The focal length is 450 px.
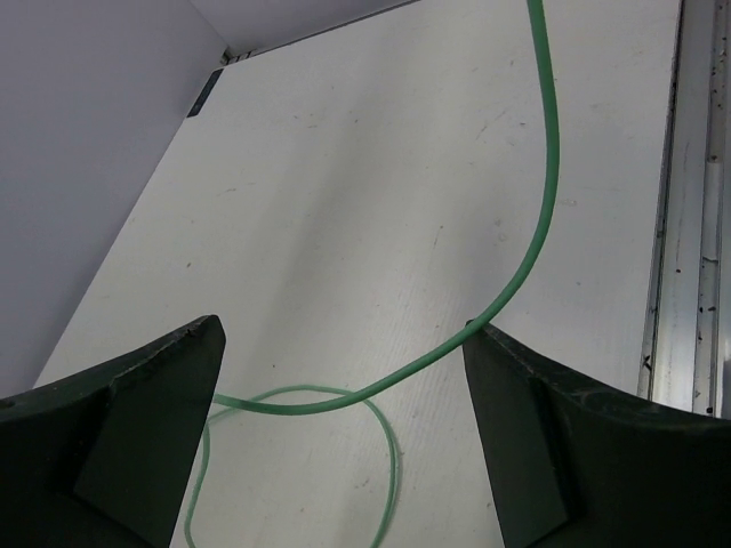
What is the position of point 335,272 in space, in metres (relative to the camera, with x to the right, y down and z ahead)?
(-0.020, -0.006, 0.422)

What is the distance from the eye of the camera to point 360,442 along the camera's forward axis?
1.086 ft

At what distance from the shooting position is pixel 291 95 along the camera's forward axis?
0.615 m

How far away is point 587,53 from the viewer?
386mm

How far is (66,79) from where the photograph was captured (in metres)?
0.622

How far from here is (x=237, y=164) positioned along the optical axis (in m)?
0.606

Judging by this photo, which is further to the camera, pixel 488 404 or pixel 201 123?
pixel 201 123

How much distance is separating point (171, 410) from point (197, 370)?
1.8 cm

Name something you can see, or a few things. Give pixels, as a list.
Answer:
- cable [548, 194]

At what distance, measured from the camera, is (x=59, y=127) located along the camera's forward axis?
2.037ft

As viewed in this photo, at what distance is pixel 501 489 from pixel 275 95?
0.632m

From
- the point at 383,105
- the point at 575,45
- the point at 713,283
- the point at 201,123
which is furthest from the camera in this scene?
the point at 201,123

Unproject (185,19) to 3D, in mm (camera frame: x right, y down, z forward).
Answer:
(-292, -441, 757)

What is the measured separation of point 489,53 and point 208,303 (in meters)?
0.397

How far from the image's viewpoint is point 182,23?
75.4cm

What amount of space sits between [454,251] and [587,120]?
14.9 centimetres

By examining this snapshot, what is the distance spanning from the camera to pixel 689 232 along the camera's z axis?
28.3 centimetres

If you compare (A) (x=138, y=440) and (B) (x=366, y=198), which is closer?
(A) (x=138, y=440)
